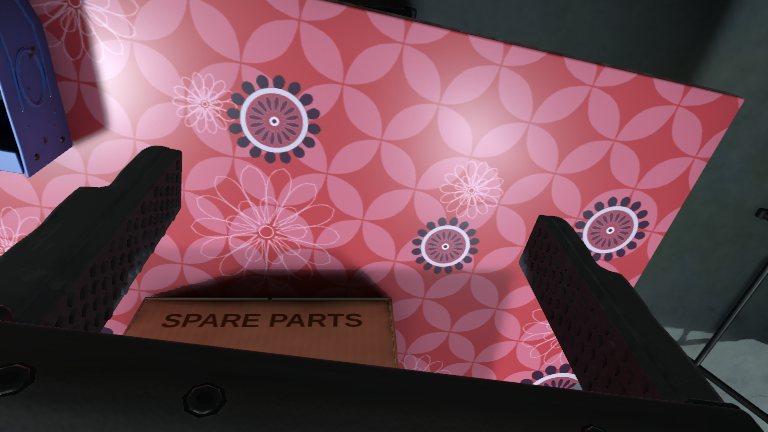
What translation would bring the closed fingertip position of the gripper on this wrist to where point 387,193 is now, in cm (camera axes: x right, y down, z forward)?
(0.9, -1.7, 24.6)

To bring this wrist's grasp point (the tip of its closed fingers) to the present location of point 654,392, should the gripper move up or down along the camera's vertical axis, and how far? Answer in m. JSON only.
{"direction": "down", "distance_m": 0.037}

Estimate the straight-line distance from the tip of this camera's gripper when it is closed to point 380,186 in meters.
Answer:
0.244

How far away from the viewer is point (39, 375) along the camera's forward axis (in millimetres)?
54

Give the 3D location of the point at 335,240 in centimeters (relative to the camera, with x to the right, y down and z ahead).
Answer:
(-4.2, 2.1, 41.9)

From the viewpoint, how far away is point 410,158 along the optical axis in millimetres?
384

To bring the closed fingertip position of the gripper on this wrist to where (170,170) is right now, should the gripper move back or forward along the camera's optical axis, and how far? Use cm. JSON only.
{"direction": "back", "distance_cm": 2.2}

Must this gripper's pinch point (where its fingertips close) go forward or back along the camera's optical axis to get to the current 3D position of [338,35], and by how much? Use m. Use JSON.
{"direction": "forward", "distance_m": 0.183}

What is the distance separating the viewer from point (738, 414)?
74 mm

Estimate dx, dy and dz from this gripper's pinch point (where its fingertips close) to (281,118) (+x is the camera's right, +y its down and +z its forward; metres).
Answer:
(-0.071, -0.072, 0.210)

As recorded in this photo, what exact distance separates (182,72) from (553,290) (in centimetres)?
30.6

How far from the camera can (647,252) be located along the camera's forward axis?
0.443m

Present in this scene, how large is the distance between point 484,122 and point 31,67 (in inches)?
12.34

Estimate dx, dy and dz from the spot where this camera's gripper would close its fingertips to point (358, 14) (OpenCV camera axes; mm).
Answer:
(-11, -136, 177)

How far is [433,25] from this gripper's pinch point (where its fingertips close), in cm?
23.0

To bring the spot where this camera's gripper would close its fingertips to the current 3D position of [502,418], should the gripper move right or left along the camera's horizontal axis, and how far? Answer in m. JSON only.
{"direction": "right", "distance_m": 0.022}

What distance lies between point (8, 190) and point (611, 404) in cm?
45.5

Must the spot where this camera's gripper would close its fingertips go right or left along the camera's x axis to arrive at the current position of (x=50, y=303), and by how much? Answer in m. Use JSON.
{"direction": "left", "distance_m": 0.049}

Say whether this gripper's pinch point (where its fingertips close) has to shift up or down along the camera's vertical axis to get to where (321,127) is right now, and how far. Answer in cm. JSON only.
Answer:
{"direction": "up", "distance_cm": 6.6}

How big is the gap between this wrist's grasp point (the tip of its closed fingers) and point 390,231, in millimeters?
266
